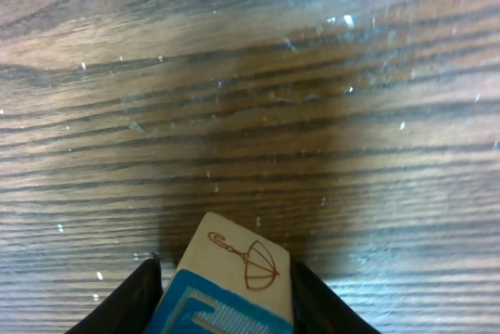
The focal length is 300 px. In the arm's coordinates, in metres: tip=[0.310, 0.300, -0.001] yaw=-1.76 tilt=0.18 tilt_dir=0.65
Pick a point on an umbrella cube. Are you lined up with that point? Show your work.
Umbrella cube: pixel (240, 255)
Spot straight below the gripper: (231, 276)
Offset right in the picture ≈ 0.003 m
Offset up in the picture ≈ 0.012 m
Picture right, in the arm's axes = (cos(yaw), sin(yaw)) = (cos(-1.76), sin(-1.76)) = (-0.188, -0.982)
Picture up, in the arm's axes = (-sin(yaw), cos(yaw)) = (0.982, -0.188)
Move = offset right × picture right + offset up × picture up = 0.003 × (-0.188, -0.982) + 0.012 × (0.982, -0.188) = (0.011, -0.005) m
Goal = tip + move = (0.310, 0.300) + (0.011, -0.005) = (0.321, 0.295) m
Distance to move = √(0.011² + (-0.005)²) = 0.012 m
Lined up (within 0.02 m)? 0.012 < 0.02, so yes
